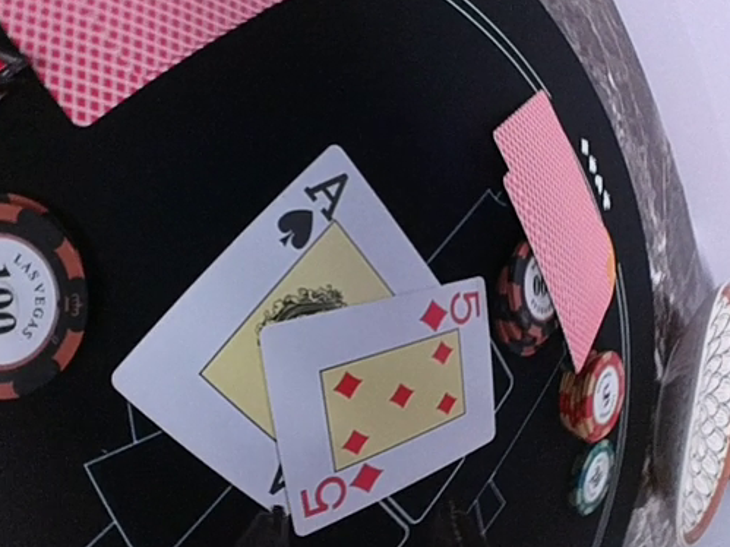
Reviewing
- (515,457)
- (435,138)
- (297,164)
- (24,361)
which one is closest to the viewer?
(24,361)

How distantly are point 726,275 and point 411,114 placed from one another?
40.2cm

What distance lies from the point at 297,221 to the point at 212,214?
2.4 centimetres

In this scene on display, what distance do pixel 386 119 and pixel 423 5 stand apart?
5.2 cm

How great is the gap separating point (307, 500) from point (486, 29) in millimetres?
184

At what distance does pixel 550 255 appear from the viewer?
18.8cm

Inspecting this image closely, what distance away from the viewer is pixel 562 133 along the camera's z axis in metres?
0.213

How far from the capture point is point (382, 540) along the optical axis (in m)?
0.148

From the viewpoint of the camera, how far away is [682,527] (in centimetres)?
26.8

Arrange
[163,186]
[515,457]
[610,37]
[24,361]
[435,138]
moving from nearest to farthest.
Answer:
[24,361], [163,186], [435,138], [515,457], [610,37]

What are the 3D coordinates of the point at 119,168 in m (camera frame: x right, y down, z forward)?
(-0.056, -0.024, 0.103)

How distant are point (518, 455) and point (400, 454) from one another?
0.223 ft

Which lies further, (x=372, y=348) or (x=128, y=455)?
(x=372, y=348)

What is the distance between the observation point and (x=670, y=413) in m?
0.272

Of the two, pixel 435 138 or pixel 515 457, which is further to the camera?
pixel 515 457

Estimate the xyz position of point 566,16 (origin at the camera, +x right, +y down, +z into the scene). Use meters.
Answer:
(0.110, -0.139, 0.233)

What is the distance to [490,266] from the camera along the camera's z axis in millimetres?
179

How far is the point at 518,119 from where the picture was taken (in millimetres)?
190

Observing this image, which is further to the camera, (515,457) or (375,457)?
(515,457)

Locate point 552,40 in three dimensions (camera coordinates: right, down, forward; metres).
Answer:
(0.092, -0.114, 0.216)

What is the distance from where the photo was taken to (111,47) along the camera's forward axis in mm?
100

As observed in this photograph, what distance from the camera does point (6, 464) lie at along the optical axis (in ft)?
0.278

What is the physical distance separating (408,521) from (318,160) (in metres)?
0.120
